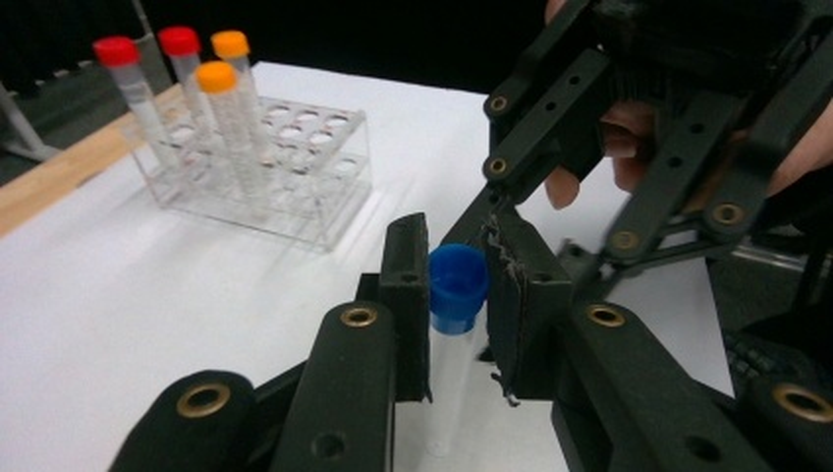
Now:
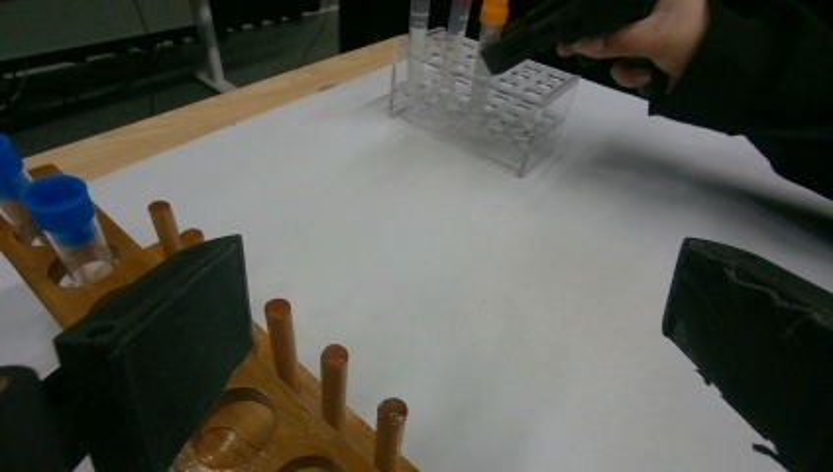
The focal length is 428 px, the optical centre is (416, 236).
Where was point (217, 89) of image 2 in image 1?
[37, 158]
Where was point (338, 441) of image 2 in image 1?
out of view
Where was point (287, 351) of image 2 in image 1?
out of view
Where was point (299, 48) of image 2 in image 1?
hidden
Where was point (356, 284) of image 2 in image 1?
out of view
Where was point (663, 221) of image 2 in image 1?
hidden
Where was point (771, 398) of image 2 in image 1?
on the gripper
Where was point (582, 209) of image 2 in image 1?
hidden
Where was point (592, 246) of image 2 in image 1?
hidden
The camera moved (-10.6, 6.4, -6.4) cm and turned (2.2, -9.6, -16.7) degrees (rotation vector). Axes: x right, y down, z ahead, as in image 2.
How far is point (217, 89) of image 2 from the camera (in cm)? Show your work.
Match in image 1: (37, 158)
Lens distortion: small
Corrected for the turn = (37, 158) rotated by (-2.2, 9.6, 16.7) degrees = (181, 100)
Disparity in x = 181 - 217 = -36 px
Pixels from centre = 181 - 416 = -235 px
Depth = (focal length × move right - pixels from centre × move ahead) / disparity = (428 × (-10.6) - (-235) × (-6.4)) / (-36) = (-4536.8 - 1504) / (-36) = -6040.8 / (-36) = 167.8 cm
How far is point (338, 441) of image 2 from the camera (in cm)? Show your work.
Match in image 1: out of view, so can't triangulate
Depth by eye ≈ 12.1 cm
